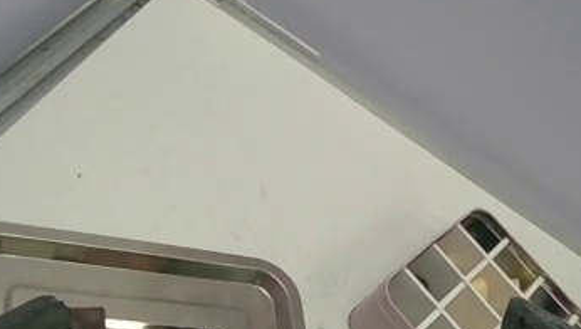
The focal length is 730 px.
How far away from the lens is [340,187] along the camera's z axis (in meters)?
0.693

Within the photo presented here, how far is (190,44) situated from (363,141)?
198 mm

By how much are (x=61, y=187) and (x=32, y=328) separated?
0.450 metres

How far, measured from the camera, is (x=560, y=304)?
649mm

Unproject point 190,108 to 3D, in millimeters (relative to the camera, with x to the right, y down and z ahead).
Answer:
(-90, -50, 669)

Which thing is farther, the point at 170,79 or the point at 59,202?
the point at 170,79

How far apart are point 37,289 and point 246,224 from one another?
18.4cm

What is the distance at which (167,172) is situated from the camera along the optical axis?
0.610 m

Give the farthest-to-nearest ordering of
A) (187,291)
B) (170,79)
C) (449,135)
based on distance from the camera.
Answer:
(449,135), (170,79), (187,291)

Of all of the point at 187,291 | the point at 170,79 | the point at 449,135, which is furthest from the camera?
the point at 449,135

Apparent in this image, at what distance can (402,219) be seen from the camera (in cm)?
70.5

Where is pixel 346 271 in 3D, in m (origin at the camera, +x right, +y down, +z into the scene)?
(0.049, 0.094, 0.630)

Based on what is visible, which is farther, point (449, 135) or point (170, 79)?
point (449, 135)

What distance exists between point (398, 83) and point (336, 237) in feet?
0.756

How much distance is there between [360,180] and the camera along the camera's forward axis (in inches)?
28.07

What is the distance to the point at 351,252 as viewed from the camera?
0.646m

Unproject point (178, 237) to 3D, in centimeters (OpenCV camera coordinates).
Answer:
(-8.8, 5.8, 57.3)

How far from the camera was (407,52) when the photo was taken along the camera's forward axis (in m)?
0.779

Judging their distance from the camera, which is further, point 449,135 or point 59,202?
point 449,135

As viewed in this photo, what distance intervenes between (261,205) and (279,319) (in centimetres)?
11.3

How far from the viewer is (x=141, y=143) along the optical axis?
0.617 m

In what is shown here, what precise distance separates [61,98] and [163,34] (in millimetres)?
145

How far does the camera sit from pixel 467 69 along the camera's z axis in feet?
2.506
